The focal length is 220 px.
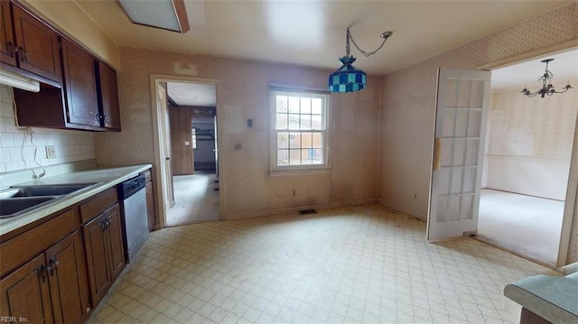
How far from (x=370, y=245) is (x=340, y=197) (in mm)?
1485

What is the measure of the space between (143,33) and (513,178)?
7.33 m

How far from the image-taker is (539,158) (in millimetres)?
4559

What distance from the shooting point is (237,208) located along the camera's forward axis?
11.2 feet

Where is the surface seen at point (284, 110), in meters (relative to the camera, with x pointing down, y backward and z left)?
(-0.84, -3.60, 0.08)

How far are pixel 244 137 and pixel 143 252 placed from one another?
74.4 inches

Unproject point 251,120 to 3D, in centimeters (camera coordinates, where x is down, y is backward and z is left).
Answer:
(-63, -334, 57)

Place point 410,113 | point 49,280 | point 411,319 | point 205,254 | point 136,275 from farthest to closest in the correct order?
1. point 410,113
2. point 205,254
3. point 136,275
4. point 411,319
5. point 49,280

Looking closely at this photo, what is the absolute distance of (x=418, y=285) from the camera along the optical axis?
1.86 meters

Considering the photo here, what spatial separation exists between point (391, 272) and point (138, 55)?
380 centimetres

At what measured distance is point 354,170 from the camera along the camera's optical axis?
4031 mm

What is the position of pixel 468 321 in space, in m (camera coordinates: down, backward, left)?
(1.08, -1.49, -1.22)

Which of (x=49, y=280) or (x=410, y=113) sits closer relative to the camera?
(x=49, y=280)

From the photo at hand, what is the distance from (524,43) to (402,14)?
128 centimetres

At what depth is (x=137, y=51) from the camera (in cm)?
279

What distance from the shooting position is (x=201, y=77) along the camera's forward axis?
9.98ft

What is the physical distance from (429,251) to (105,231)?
121 inches

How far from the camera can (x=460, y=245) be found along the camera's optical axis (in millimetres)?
2541

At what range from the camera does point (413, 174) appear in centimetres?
349

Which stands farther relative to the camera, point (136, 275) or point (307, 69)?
point (307, 69)

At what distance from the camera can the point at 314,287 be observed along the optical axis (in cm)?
185

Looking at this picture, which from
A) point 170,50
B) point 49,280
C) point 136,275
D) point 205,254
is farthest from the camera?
point 170,50

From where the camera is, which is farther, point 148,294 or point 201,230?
point 201,230
